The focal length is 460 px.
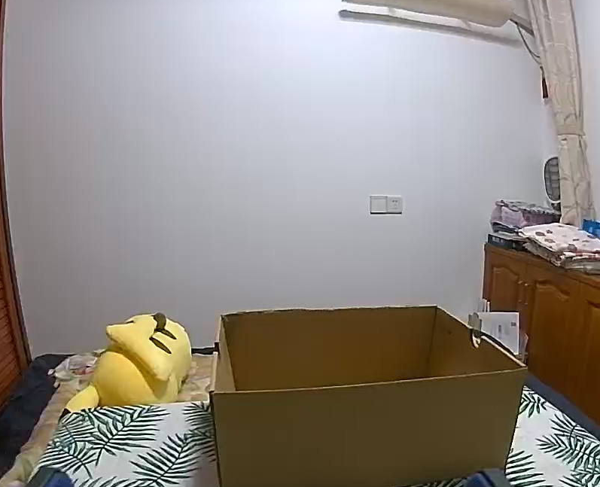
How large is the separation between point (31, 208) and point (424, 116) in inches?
80.61

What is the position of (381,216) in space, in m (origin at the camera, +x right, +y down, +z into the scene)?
(0.414, -0.146, 2.348)

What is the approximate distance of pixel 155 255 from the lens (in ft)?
7.178

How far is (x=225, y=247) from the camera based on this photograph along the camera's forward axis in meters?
2.239

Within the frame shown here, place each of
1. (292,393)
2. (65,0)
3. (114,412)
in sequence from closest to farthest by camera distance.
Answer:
(292,393), (114,412), (65,0)

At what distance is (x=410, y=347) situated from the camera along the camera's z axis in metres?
0.639

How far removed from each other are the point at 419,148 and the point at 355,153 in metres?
0.348

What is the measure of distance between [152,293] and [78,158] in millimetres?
782

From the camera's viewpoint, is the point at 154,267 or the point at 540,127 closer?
the point at 154,267

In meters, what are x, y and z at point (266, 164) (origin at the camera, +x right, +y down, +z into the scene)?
(-0.159, -0.386, 2.221)

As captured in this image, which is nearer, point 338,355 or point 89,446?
point 89,446

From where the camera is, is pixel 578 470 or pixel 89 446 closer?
pixel 578 470

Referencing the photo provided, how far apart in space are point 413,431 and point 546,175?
250.3 cm

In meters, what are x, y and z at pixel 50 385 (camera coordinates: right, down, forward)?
(-0.690, 0.365, 1.095)

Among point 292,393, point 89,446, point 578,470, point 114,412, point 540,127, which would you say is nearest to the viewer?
point 292,393

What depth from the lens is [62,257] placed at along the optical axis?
6.902ft

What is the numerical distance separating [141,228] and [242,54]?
98.6cm

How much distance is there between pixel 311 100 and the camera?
2.215 m

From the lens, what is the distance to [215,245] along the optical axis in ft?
7.316

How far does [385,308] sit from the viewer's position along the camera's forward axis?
24.73 inches

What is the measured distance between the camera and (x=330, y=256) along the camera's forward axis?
7.661 ft

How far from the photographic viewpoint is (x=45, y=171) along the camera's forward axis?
2.038m

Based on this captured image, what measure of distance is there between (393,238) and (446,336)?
5.927 ft
